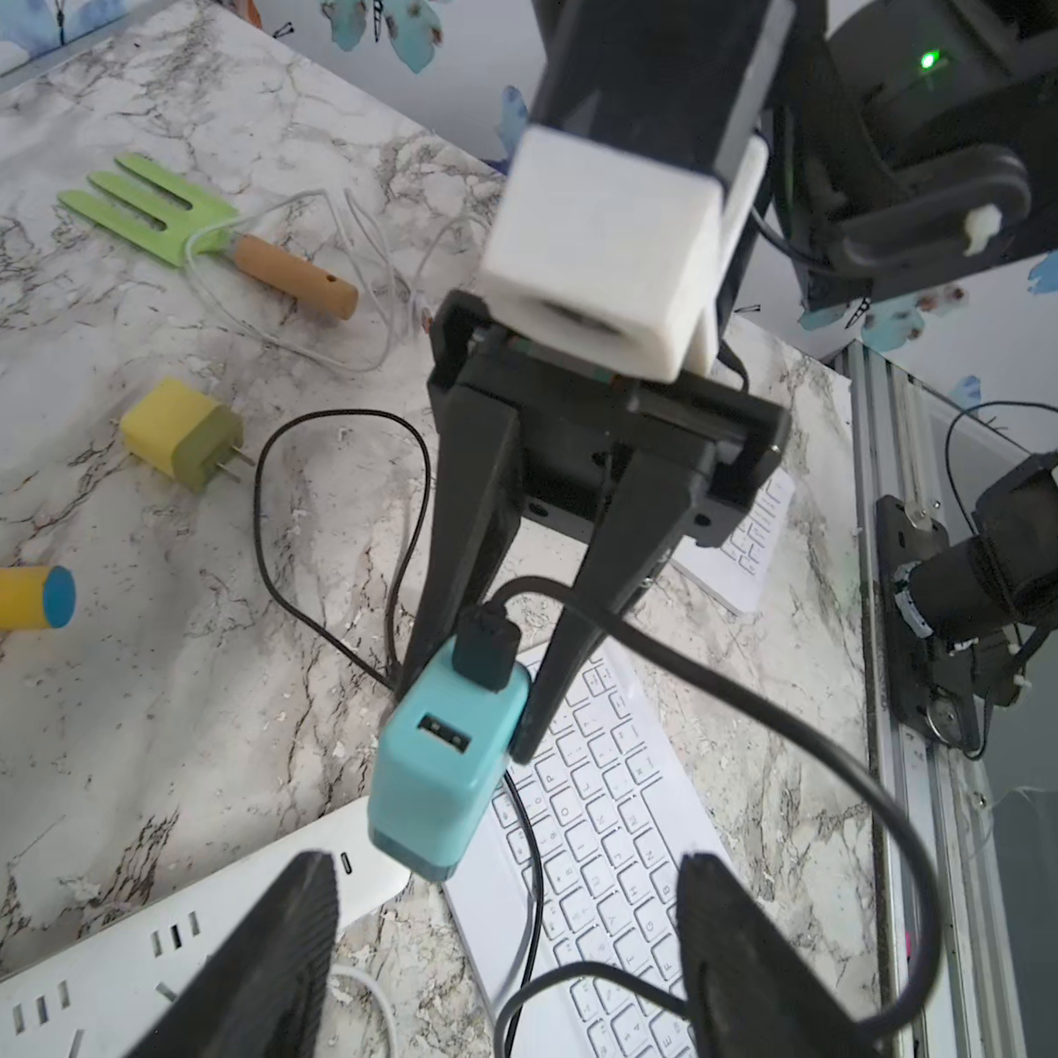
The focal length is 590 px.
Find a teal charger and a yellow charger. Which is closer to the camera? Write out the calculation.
Teal charger: pixel (443, 761), depth ≈ 13.1 cm
Yellow charger: pixel (181, 439), depth ≈ 30.6 cm
Depths: 13.1 < 30.6
Closer to the camera: teal charger
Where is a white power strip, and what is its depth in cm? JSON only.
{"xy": [104, 980], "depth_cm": 20.9}
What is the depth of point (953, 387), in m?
0.665
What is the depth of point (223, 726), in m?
0.279
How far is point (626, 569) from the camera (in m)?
0.146
